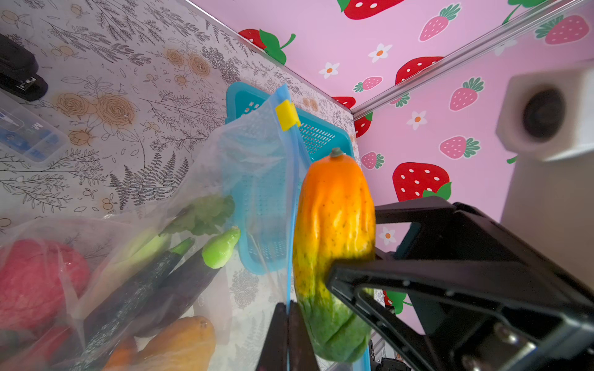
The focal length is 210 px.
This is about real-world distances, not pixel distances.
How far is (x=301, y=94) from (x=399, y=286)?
0.603 metres

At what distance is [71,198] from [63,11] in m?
0.231

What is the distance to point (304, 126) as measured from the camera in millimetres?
441

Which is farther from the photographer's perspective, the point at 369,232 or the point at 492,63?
the point at 492,63

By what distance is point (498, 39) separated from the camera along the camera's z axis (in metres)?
0.582

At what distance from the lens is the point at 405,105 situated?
0.756 m

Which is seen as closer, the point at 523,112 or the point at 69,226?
the point at 523,112

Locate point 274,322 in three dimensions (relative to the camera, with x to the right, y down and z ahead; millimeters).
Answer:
(-5, 46, 79)

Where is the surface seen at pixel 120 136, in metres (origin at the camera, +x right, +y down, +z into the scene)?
(-0.229, -0.075, 0.284)

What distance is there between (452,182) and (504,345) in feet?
2.347

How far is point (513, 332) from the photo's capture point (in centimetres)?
7.8

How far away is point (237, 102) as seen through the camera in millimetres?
327

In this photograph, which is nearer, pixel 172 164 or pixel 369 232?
pixel 369 232

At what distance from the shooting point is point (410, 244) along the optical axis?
14.4 centimetres

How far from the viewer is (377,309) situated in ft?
0.328

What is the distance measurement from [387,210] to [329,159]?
0.059m

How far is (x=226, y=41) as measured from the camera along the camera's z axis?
0.445 meters
